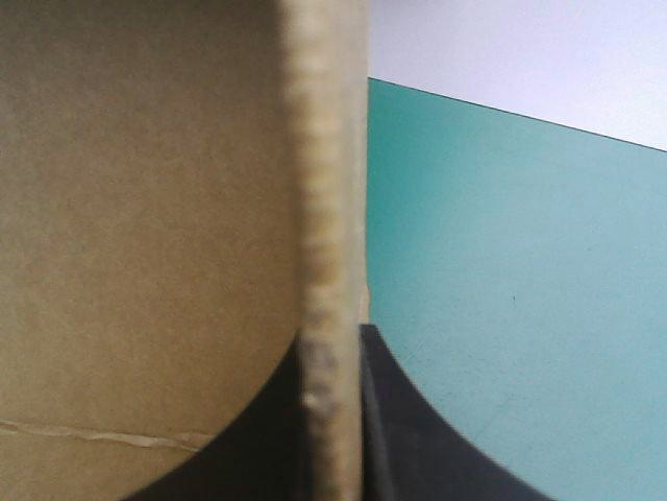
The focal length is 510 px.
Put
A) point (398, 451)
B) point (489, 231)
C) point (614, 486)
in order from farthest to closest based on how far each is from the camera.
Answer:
point (489, 231)
point (614, 486)
point (398, 451)

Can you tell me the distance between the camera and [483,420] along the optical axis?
0.425 m

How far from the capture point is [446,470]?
0.066 m

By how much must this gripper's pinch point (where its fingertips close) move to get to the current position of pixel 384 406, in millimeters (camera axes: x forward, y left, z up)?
(-38, -7, 3)

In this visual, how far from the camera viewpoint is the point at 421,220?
534 millimetres

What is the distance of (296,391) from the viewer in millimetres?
88

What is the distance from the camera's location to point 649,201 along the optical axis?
506mm

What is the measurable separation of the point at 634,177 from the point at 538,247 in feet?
0.422

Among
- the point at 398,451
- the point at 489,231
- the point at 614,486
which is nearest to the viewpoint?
the point at 398,451

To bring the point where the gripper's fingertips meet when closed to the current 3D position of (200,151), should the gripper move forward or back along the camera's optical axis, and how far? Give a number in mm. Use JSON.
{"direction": "forward", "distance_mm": 37}

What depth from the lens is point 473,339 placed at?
0.461 metres

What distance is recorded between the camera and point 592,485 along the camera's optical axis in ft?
1.281

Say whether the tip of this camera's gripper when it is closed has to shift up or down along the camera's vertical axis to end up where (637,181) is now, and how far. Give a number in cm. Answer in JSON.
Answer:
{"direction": "up", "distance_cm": 7.7}

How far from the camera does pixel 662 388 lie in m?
0.418

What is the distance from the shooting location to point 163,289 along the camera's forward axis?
0.557ft

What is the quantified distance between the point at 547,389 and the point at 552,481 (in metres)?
0.069

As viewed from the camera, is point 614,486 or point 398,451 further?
point 614,486

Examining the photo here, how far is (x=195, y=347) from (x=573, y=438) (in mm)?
356

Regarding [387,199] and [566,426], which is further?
[387,199]

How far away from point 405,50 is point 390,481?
650mm

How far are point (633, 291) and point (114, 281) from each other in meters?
0.450

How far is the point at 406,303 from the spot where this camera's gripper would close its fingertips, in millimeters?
375

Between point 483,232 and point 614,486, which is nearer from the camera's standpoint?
point 614,486

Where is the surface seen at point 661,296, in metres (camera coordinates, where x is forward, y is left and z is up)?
(0.456, -0.289, -0.062)

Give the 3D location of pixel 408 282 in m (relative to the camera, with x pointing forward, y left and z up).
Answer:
(0.500, -0.073, -0.054)

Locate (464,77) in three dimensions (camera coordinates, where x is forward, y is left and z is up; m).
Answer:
(0.625, -0.159, 0.179)

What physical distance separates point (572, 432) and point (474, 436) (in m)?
0.076
